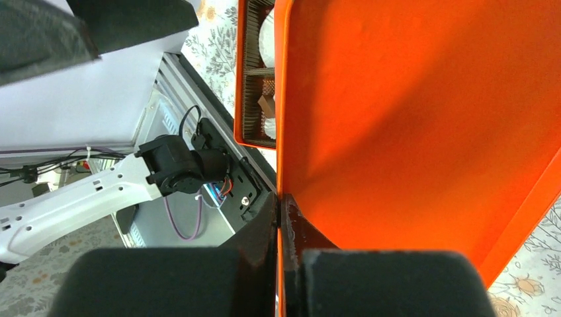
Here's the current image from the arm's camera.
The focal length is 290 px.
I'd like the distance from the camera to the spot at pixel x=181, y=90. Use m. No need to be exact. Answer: Its depth is about 0.61 meters.
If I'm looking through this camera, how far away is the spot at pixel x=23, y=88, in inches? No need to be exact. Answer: Close to 21 inches.
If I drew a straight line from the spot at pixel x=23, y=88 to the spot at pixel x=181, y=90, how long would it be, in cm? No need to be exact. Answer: Estimated: 28 centimeters.
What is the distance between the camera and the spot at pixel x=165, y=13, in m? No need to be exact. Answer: It's roughly 0.17 meters from the lens.
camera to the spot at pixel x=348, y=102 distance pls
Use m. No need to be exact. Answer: That's 0.13 meters.
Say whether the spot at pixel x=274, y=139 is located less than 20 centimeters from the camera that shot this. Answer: No
